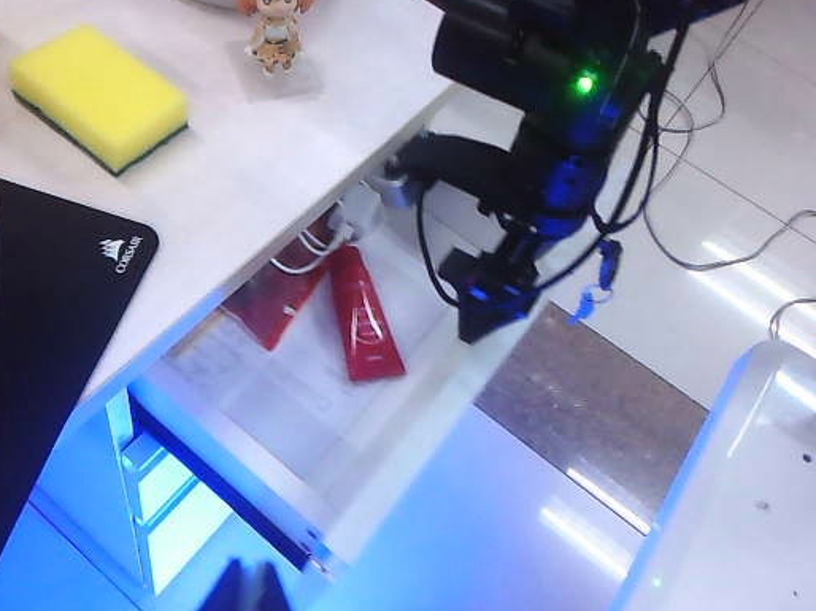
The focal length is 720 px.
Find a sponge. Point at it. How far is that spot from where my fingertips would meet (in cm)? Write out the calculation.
Where the fingertips would meet: at (251, 573), depth ≈ 9.5 cm
Sponge: at (80, 80), depth ≈ 47.7 cm
Forward = object depth - fingertip depth = 47.7 - 9.5 = 38.2 cm
Right of the fingertips ≈ -15.0 cm
Down from the fingertips ≈ -17.3 cm
Distance = √(forward² + right² + down²) = √(38.2² + (-15.0)² + (-17.3)²) = 44.5 cm
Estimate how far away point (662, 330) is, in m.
1.449
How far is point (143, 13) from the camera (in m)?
0.571
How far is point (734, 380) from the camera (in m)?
0.505
